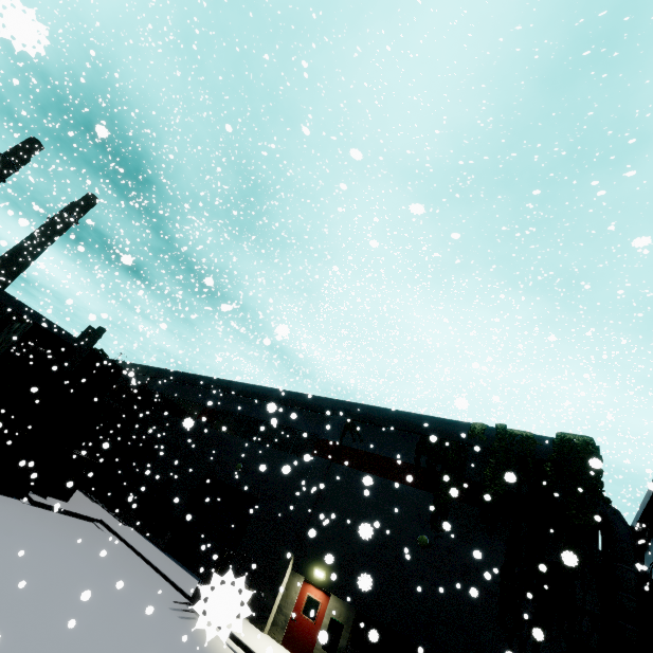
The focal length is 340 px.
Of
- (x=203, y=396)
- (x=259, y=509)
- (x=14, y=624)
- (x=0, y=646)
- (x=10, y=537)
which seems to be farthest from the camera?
(x=203, y=396)

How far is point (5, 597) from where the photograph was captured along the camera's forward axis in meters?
8.75

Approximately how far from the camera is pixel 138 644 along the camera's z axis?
9.58 meters

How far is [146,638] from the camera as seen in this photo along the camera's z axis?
33.0 ft

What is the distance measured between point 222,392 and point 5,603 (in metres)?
17.2

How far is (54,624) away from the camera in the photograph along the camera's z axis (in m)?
8.61

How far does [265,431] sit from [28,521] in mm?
11630

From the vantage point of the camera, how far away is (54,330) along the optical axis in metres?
32.0

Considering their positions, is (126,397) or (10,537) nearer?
(10,537)

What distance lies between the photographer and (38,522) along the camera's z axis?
15.2 meters

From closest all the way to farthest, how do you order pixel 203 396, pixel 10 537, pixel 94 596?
1. pixel 94 596
2. pixel 10 537
3. pixel 203 396

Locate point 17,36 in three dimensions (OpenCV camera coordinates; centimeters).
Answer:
(-110, -103, 119)

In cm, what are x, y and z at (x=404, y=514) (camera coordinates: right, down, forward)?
(341, 823, 1482)

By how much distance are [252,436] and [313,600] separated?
9709 millimetres

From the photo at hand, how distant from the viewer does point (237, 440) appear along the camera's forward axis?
22035 mm

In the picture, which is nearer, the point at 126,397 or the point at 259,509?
the point at 259,509

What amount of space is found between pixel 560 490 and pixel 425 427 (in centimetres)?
560

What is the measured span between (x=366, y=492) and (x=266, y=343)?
13.2 feet

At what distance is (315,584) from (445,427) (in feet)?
29.5

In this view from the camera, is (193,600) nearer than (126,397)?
Yes

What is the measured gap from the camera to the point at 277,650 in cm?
1321

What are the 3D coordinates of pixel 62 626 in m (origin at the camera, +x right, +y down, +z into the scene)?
(-6.86, 7.79, 8.73)

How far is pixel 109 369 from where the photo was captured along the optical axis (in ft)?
77.1
